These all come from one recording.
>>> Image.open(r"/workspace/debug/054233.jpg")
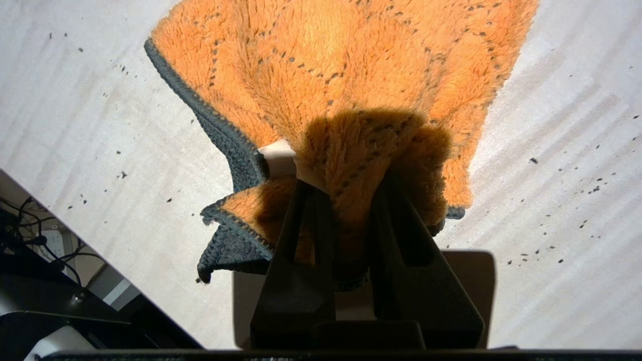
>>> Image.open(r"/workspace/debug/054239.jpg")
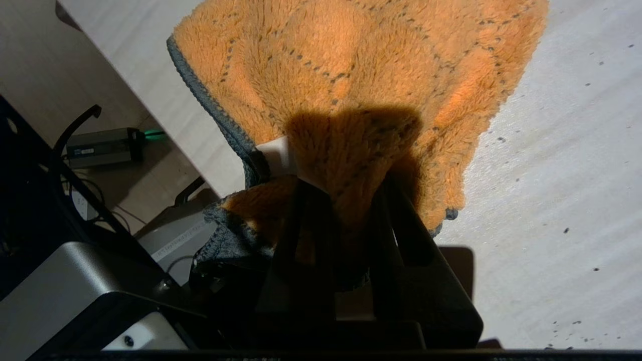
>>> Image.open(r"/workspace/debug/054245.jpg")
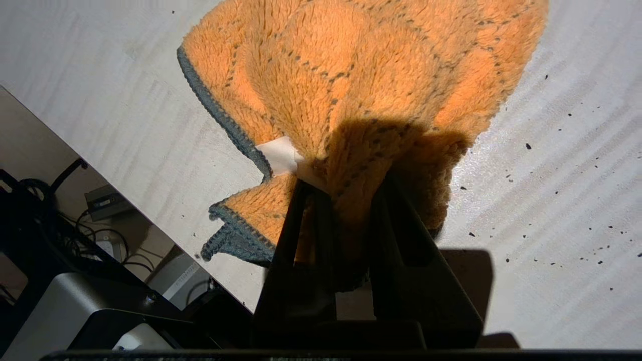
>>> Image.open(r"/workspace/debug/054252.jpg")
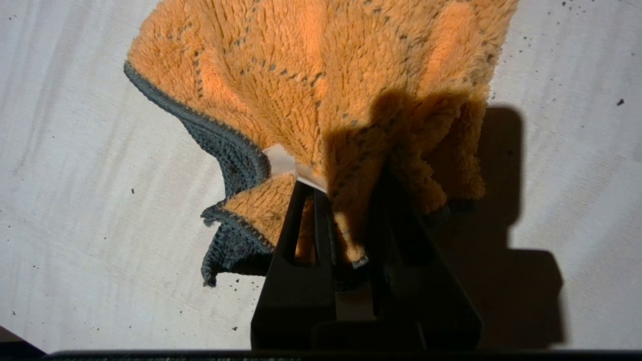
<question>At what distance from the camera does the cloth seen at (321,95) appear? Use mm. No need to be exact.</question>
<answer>109</answer>
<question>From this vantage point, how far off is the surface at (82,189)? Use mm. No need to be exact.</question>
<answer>166</answer>
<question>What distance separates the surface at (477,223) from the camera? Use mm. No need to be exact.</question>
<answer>128</answer>
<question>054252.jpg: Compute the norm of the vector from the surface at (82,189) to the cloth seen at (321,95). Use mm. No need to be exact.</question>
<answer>139</answer>
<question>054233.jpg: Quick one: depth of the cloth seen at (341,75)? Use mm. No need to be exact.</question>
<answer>109</answer>
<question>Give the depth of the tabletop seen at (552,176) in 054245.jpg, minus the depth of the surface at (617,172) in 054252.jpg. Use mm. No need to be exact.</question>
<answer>34</answer>
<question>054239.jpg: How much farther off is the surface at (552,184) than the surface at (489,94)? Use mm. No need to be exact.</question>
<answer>27</answer>
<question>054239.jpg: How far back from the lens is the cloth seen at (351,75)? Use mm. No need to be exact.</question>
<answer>109</answer>
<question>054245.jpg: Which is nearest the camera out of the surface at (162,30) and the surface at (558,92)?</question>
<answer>surface at (558,92)</answer>
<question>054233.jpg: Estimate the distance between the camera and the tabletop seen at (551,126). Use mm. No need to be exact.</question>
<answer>139</answer>
